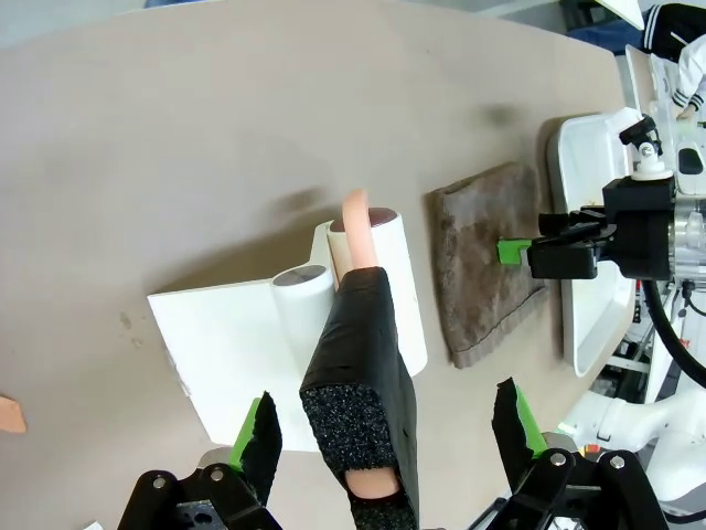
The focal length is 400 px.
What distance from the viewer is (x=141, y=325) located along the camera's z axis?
200 millimetres

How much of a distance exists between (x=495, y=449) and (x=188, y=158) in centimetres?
45.7

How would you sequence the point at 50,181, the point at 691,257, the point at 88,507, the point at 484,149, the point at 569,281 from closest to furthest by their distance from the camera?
1. the point at 50,181
2. the point at 88,507
3. the point at 691,257
4. the point at 484,149
5. the point at 569,281

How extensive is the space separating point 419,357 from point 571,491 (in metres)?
0.174

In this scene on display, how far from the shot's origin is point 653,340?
4.887ft

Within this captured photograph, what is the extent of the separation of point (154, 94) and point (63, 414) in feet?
0.615

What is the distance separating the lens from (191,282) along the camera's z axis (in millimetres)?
215

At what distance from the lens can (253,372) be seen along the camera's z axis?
0.192 metres

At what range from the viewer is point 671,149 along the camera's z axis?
4.563 ft

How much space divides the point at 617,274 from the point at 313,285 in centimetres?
69.4

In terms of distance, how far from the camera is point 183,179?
20.6cm

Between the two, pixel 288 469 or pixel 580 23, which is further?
pixel 580 23

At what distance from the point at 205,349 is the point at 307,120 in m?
0.154

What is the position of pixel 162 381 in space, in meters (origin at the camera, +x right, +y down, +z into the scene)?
(-0.111, 0.064, 0.210)

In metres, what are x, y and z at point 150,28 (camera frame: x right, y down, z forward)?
(-0.115, -0.138, 0.178)

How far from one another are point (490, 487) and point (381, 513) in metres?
0.433

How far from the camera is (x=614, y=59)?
0.592 metres

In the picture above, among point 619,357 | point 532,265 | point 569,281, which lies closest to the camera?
point 532,265

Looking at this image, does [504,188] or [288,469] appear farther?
[504,188]

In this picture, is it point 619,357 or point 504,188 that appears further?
point 619,357

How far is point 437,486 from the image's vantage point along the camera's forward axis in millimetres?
380

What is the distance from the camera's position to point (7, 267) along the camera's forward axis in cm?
15.2

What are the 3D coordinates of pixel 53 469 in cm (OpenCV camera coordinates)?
(-17.8, 11.8, 16.9)
